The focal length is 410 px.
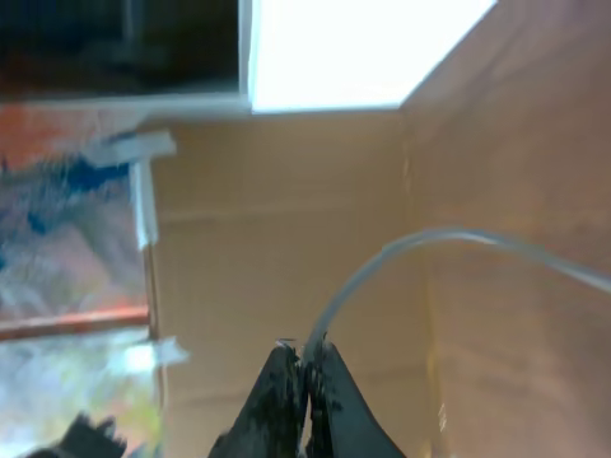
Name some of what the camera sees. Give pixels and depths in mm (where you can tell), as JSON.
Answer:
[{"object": "cardboard wall", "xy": [276, 229], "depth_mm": 902}, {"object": "white cable", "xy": [461, 234]}]

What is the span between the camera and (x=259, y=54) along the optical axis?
69.9 cm

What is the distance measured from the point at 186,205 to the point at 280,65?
35.0cm

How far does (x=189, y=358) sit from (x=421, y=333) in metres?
0.51

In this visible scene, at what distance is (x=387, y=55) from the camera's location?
2.443ft

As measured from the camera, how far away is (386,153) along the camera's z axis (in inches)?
37.85

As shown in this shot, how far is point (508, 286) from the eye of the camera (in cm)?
64.0

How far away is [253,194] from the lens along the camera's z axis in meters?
0.90

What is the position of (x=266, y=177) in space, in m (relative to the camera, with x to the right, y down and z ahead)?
(-0.086, -0.114, 0.912)

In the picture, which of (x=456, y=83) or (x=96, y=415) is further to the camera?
(x=96, y=415)

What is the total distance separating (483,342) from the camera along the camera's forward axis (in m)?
0.73

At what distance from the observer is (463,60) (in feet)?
2.30

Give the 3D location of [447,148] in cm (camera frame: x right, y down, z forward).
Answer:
(26.6, -15.2, 77.8)

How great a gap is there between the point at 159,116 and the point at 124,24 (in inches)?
8.90

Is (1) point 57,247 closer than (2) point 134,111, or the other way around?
(1) point 57,247

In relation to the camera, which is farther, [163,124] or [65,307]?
[163,124]

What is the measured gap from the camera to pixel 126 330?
2.735 ft

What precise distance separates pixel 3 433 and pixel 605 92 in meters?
1.11
